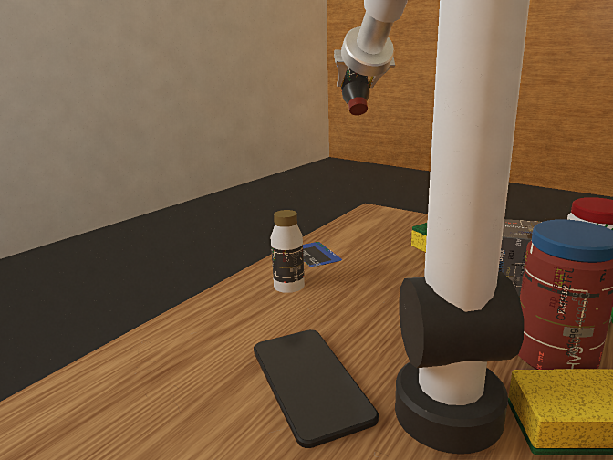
Q1. What distance separates the bottle at (356, 92) from the camera in centimeters? Roughly is fine.
A1. 75 centimeters

Q2. How far is the card at (318, 255) to the bottle at (356, 92) in centimeters? Roughly is fine.
A2. 26 centimeters

Q3. Is the card at (318, 255) less than 40 centimeters from the camera? Reply YES or NO.
A3. NO

Q4. For pixel (376, 69) and the jar at (568, 294), whose distance to the camera is larger?
A4. Pixel (376, 69)

Q5. Tell me how far into the scene pixel (373, 42) sits, measured from the camera. Give it in centimeters. Roughly is fine.
A5. 67 centimeters

Q6. How far back from pixel (604, 447) is pixel (262, 363) along the optical axis in centimeters? Roughly is fine.
A6. 12 centimeters

Q7. What depth would a depth sensor at the camera report for pixel (499, 126) in centimeters? Roughly is fine.
A7. 30 centimeters

Q8. What distance is pixel (181, 444) from the camera at in centimeters? Roughly is fine.
A8. 40 centimeters

